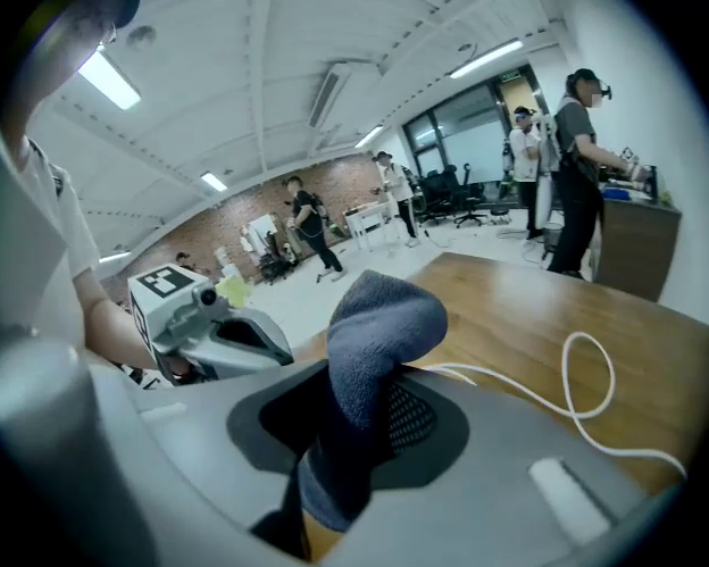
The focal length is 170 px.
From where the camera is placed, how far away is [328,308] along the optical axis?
2048mm

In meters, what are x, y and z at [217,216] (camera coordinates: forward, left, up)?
(3.698, 3.661, 1.774)

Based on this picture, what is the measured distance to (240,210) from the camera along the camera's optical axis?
154.03 inches

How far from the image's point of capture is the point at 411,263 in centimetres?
225.2

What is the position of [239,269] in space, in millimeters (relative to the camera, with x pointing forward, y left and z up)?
(4209, 3171, 362)

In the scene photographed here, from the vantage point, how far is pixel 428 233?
2.991 m

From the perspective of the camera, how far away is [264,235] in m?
4.080

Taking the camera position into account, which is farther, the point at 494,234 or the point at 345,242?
the point at 345,242

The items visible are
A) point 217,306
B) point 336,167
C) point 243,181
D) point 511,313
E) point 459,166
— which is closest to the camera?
point 217,306

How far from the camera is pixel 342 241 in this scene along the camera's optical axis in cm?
516.3

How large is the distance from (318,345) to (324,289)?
2.281 meters

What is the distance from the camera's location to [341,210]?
499.4 centimetres

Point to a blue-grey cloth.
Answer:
[376, 334]

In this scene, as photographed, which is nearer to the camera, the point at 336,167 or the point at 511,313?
the point at 511,313

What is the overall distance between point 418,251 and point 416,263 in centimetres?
36.7

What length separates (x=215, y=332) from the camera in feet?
0.460

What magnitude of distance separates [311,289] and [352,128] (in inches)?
159.61

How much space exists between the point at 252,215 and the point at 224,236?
971mm
